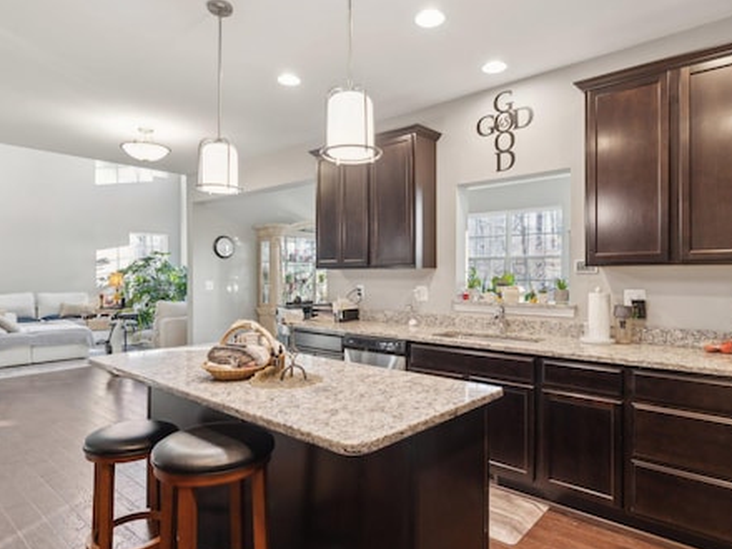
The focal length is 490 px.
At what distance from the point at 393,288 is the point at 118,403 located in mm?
3128

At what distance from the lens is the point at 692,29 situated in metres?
2.79

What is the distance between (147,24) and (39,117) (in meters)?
2.29

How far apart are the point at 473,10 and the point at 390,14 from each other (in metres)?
0.45

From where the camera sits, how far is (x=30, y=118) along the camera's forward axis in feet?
14.8

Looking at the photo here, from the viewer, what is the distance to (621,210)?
2.80m

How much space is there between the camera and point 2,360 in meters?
6.94

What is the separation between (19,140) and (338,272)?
11.9 ft

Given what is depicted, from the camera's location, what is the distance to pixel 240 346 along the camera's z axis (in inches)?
83.1

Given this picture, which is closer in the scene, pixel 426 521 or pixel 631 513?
pixel 426 521

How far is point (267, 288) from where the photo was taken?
8501 millimetres

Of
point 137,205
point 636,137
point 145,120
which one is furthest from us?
point 137,205

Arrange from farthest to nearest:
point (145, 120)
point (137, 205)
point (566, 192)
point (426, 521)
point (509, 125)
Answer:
point (137, 205) → point (566, 192) → point (145, 120) → point (509, 125) → point (426, 521)

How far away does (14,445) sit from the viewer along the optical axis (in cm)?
384

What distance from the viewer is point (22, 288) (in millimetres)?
9008

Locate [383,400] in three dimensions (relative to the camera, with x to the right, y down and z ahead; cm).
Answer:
(6, 43, 165)

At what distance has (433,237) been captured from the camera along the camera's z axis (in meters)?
3.99

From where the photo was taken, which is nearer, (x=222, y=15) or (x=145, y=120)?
(x=222, y=15)

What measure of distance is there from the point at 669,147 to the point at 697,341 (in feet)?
3.66

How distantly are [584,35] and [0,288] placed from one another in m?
9.86

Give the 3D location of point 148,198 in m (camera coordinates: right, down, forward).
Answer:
(-4.65, -1.62, 10.68)

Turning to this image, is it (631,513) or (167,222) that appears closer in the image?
(631,513)

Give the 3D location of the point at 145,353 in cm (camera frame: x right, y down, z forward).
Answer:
(-118, 43, 264)
